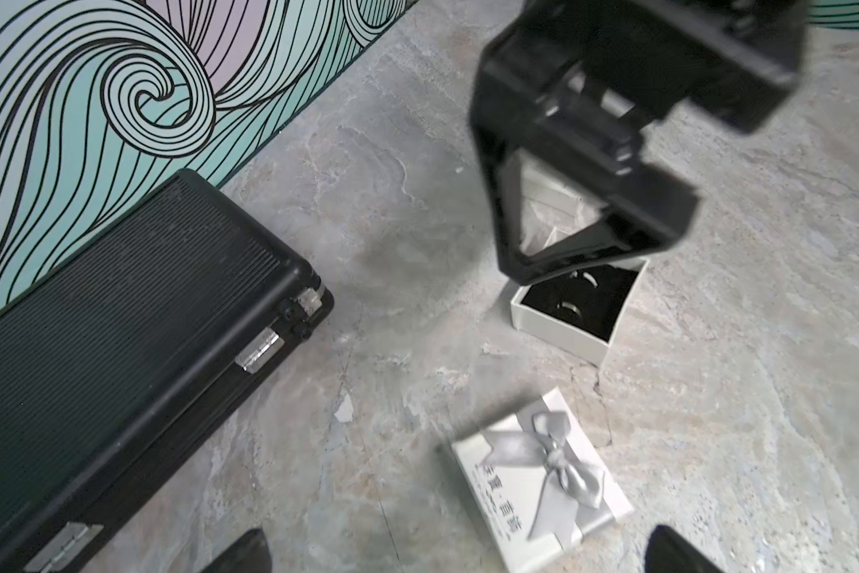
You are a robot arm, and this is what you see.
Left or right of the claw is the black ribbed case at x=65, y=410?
left
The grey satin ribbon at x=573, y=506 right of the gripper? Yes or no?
yes
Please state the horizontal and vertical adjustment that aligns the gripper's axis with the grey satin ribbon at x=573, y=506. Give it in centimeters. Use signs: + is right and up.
[6, -9]
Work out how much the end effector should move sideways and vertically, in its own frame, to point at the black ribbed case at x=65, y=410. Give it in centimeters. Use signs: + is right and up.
[-27, -8]
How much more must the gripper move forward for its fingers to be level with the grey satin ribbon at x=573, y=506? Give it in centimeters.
8
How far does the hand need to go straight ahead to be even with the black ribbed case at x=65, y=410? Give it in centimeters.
15
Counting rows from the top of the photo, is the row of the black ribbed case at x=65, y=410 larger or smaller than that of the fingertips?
smaller
